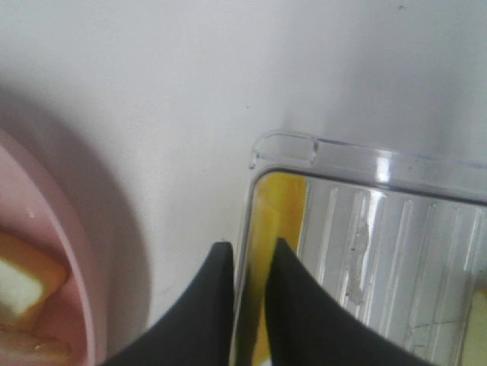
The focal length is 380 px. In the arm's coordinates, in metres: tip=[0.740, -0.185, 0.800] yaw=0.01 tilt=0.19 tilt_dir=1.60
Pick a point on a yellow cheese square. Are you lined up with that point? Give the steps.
Yellow cheese square: at (283, 201)
Where the gripper would land: (241, 213)
Error right in the picture ≈ 0.020 m
Error up in the picture ≈ 0.007 m
Picture right, in the arm's axes = (cos(yaw), sin(yaw)) = (cos(0.01), sin(0.01)) = (1.000, 0.010)
Picture up, in the arm's axes = (-sin(yaw), cos(yaw)) = (-0.010, 1.000)
Move = error right × picture right + error up × picture up = 0.020 × (1.000, 0.010) + 0.007 × (-0.010, 1.000) = (0.020, 0.007) m
Goal = tip + move = (0.740, -0.185) + (0.020, 0.007) = (0.760, -0.178) m
Length of the move = √(0.020² + 0.007²) = 0.021 m
Lined up (within 0.02 m)? 0.021 ≥ 0.02, so no
